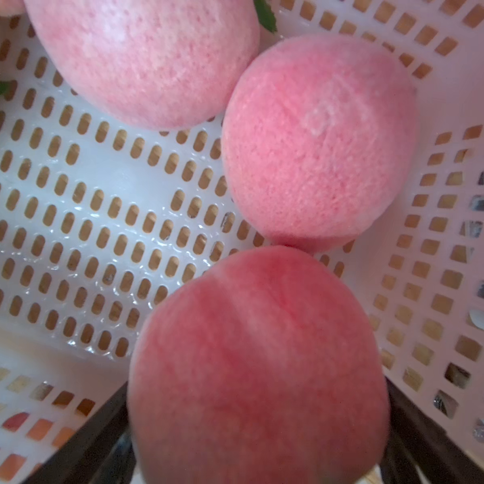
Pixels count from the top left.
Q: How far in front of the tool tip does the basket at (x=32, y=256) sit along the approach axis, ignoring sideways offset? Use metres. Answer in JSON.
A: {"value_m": 0.059}
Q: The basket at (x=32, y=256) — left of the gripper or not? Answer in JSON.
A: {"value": true}
